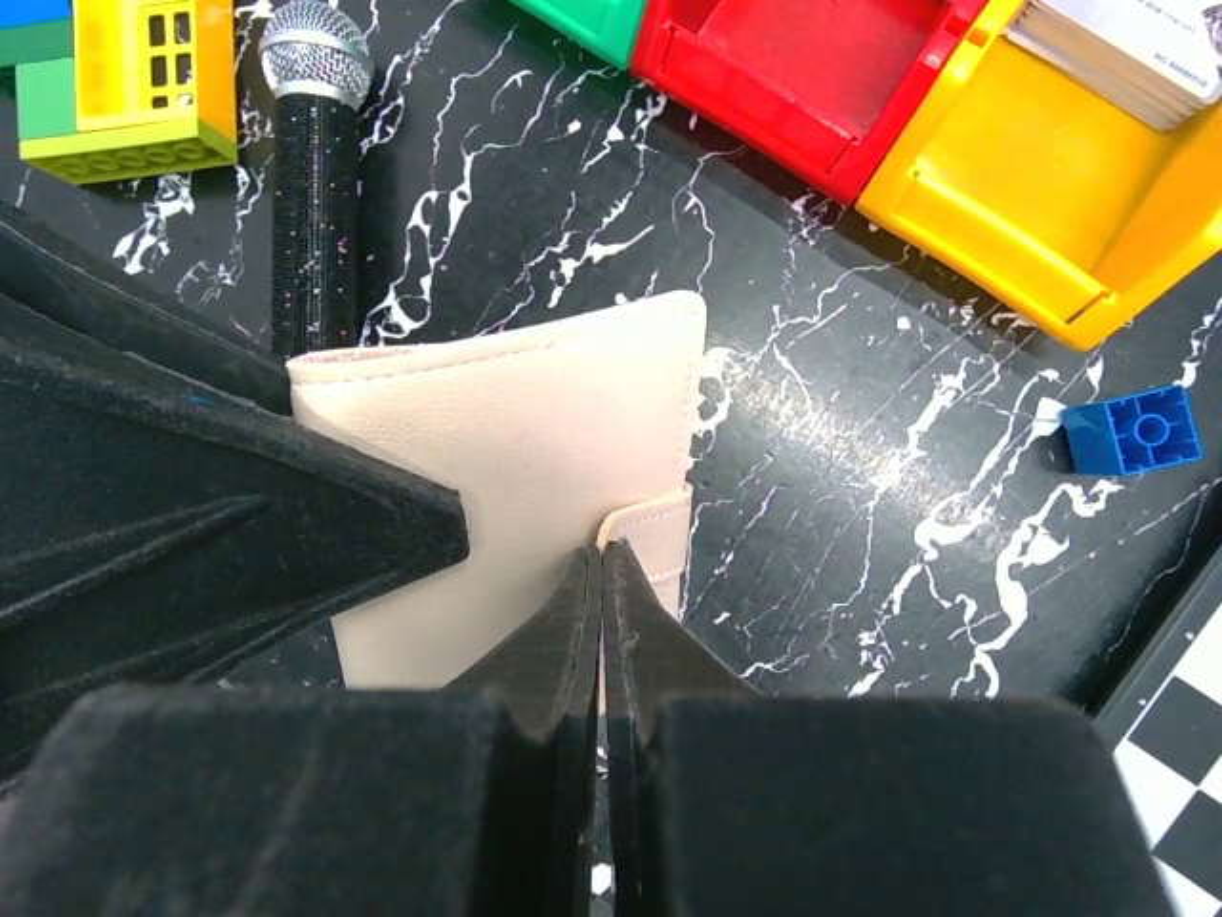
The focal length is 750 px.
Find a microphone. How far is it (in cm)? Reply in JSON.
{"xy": [316, 58], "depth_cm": 33.9}
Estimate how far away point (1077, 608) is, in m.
0.348
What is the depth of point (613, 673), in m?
0.085
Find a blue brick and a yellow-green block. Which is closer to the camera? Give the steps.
Blue brick: pixel (1131, 434), depth ~ 30.9 cm
Yellow-green block: pixel (44, 85), depth ~ 36.6 cm
Depths: 30.9 < 36.6
Answer: blue brick
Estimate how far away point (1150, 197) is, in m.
0.335
